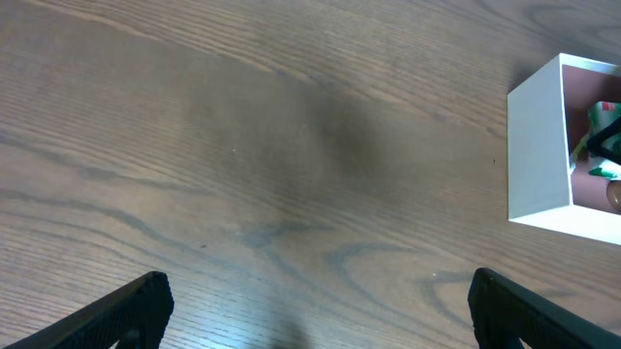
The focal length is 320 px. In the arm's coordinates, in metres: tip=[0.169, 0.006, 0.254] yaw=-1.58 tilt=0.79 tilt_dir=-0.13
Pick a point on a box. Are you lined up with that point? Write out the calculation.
Box: pixel (557, 195)
Going straight down, the gripper lands at: (284, 281)
Offset right in the picture ≈ 0.277 m
Offset up in the picture ≈ 0.087 m
Picture right, in the arm's axes = (cos(yaw), sin(yaw)) = (cos(-1.58), sin(-1.58)) = (-0.009, -1.000)
Picture up, in the arm's axes = (-sin(yaw), cos(yaw)) = (1.000, -0.009)
Move = offset right * picture right + offset up * picture up = 0.277 * (-0.009, -1.000) + 0.087 * (1.000, -0.009) = (0.085, -0.278) m
New position = tip + move = (0.169, 0.006) + (0.085, -0.278) = (0.254, -0.272) m
Length of the move = sqrt(0.085^2 + (-0.278)^2) = 0.291 m
Lined up (within 0.02 m)? 0.291 >= 0.02, so no
